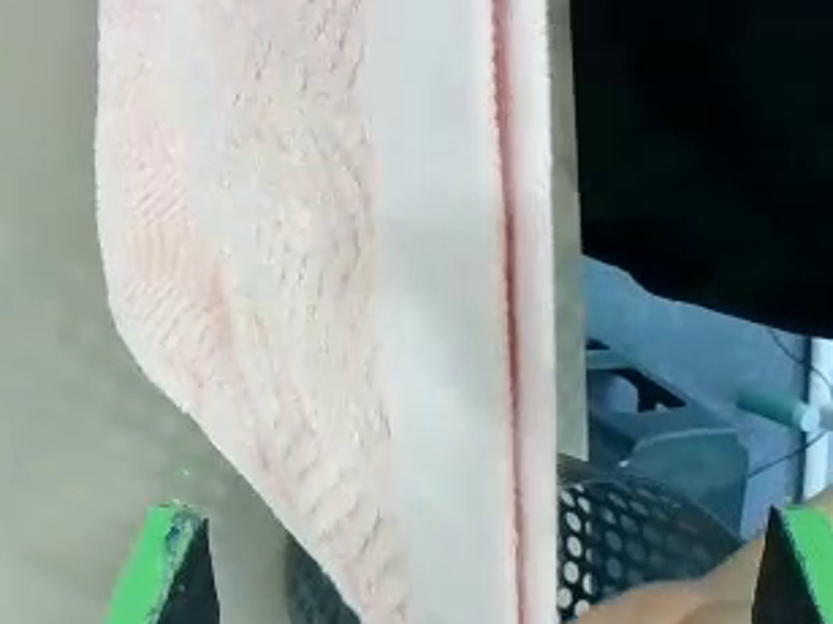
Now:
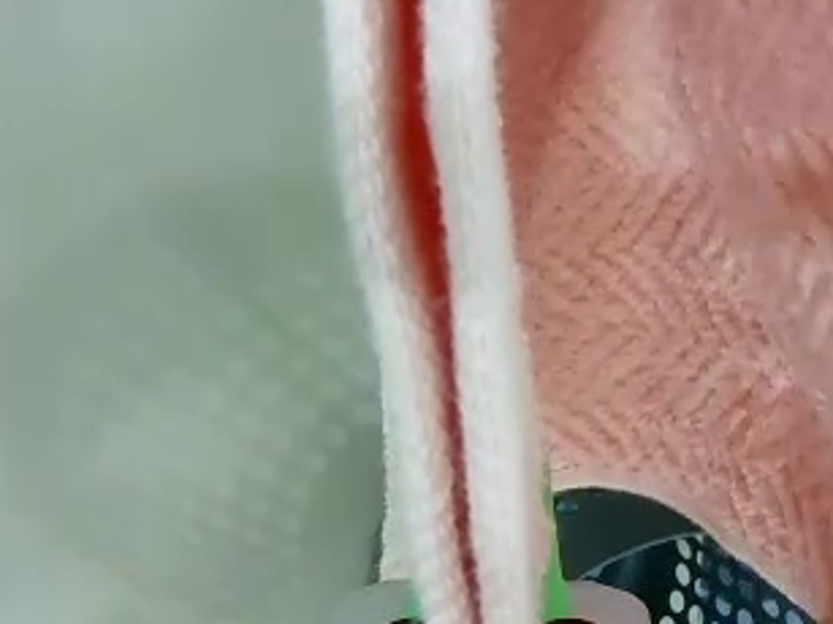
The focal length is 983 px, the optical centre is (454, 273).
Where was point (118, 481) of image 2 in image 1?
[51, 488]
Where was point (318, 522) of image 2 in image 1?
[238, 518]
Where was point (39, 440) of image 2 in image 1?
out of view
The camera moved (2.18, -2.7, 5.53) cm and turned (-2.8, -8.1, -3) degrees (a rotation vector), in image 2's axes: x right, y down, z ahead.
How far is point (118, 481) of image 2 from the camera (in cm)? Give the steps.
In image 1: (51, 488)
Lens distortion: too large to triangulate
Estimated depth ≈ 52.3 cm
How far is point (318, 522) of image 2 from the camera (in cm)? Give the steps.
In image 1: (238, 518)
Lens distortion: too large to triangulate
Estimated depth ≈ 56.5 cm
